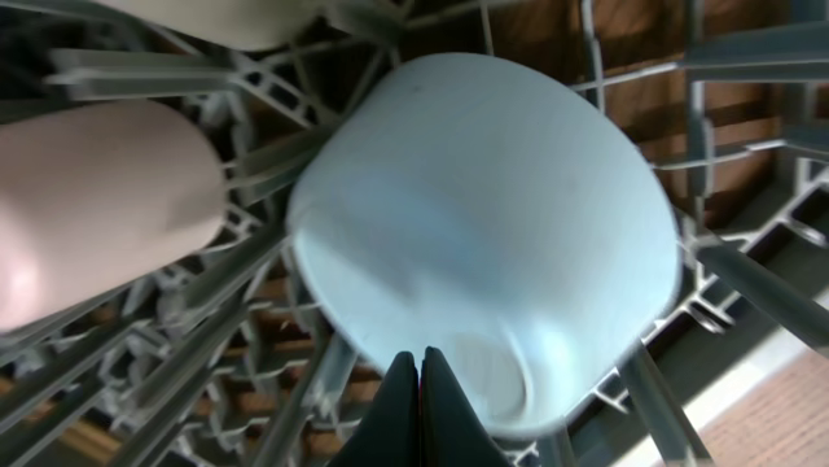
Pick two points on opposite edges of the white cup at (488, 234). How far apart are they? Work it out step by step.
Physical span ≈ 10.5 cm
Edges: (373, 361), (599, 113)
Span in the image = √((599 - 373)² + (361 - 113)²) = 336 px
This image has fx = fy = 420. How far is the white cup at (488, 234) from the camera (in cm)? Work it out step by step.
Distance = focal length × physical span / span in the image = 420 × 10.5 / 336 = 13.1 cm
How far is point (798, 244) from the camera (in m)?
0.183
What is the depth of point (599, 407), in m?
0.229
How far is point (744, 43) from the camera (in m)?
0.142
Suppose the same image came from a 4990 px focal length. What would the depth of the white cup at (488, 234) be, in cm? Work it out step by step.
Distance = focal length × physical span / span in the image = 4990 × 10.5 / 336 = 155.9 cm
